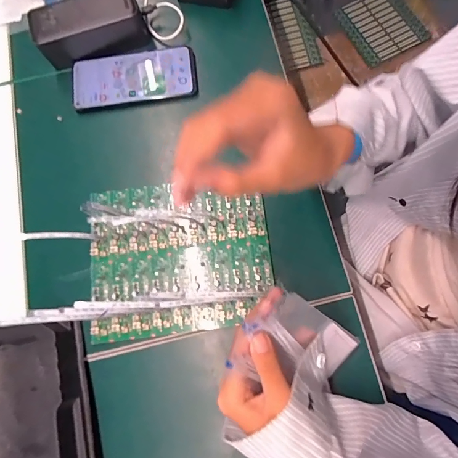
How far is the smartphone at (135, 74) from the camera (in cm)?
43.8
